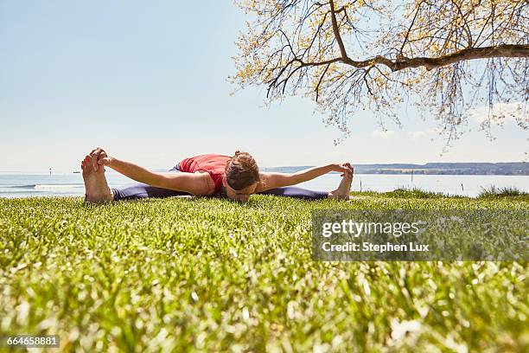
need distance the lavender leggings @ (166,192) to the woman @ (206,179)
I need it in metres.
Approx. 0.27m.
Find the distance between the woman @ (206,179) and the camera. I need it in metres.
Approx. 2.18m.
